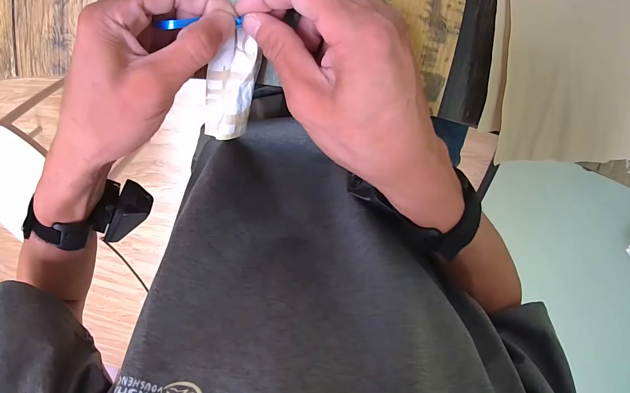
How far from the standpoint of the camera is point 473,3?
0.629 feet

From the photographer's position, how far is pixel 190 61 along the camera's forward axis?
0.151m

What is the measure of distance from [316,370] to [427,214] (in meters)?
0.108

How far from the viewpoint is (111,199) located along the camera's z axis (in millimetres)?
237

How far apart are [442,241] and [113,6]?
0.230 metres

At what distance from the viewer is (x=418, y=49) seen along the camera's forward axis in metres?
0.211

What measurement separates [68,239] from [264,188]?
0.547 ft

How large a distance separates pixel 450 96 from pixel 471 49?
0.128ft

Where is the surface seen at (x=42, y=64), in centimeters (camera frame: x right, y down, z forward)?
(-20.4, -10.8, 19.1)

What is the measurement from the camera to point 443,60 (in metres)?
0.214

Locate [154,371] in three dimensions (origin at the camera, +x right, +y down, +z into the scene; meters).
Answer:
(-0.084, 0.095, 0.155)

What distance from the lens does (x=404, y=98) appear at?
15.3cm

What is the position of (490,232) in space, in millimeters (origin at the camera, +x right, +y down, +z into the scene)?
(145, 27, 258)

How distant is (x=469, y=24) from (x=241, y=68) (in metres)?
0.157

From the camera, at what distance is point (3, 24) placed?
16.6 centimetres

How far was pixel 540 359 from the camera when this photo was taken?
230 millimetres

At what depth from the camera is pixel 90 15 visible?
4.90 inches
